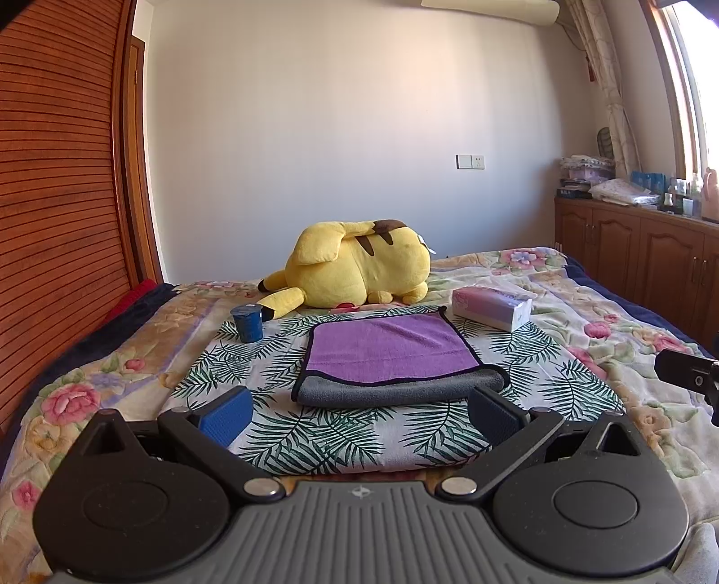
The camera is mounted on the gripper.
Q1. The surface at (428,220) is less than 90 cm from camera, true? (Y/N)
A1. N

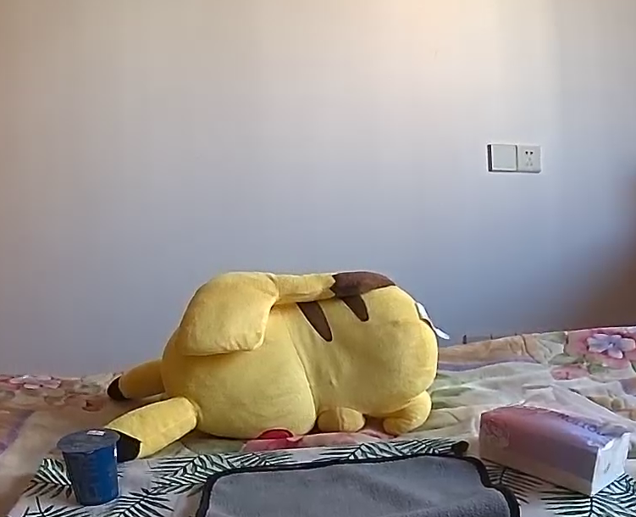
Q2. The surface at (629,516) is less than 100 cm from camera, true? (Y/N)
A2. Y

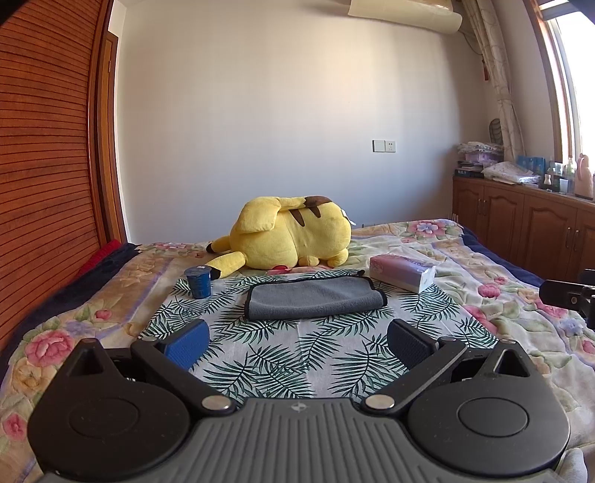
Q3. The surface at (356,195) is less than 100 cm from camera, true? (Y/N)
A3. N

